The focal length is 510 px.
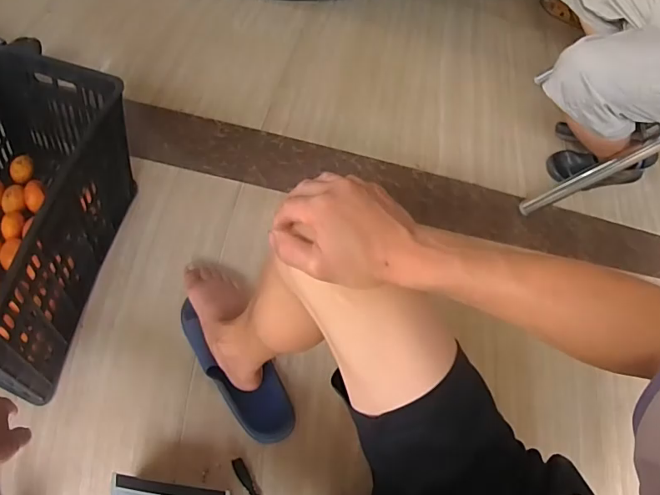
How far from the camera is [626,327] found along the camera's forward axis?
0.322 m

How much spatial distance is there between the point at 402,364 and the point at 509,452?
6.48 inches

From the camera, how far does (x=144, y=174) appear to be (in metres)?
0.985

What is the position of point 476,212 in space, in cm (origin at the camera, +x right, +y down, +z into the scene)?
(32.4, -7.7, 109.8)

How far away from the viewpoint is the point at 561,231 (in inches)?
43.80

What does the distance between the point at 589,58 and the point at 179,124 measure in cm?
84.4

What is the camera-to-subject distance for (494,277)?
1.222 ft

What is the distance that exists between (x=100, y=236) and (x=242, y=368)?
0.357m

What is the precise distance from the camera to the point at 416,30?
53.94 inches

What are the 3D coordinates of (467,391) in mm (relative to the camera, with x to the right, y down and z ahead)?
(123, 135, 450)

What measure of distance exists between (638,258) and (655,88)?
569 millimetres

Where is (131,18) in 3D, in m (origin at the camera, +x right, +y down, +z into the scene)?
(-0.551, -0.563, 1.165)

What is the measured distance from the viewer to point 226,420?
0.789 meters

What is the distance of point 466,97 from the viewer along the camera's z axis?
1275 millimetres

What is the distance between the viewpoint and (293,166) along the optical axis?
107.0 centimetres

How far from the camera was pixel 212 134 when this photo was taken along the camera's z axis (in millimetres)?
1086

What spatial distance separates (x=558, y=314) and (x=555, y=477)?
10.54 inches

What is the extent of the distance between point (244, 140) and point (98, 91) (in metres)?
0.377
